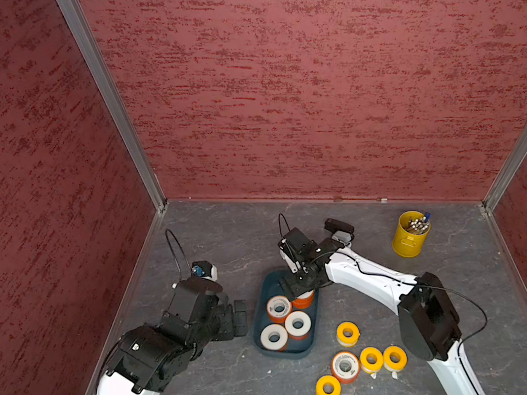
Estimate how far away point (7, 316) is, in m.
0.641
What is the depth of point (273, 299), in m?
0.961
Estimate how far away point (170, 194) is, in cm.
124.9
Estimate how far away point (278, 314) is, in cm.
93.0
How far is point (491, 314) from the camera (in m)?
0.963
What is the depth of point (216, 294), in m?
0.536
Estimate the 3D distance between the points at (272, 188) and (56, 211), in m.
0.642
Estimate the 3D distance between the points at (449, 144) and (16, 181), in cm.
109.9
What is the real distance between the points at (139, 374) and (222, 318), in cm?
19.9
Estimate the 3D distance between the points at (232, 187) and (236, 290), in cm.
40.0
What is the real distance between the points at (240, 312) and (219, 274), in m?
0.415
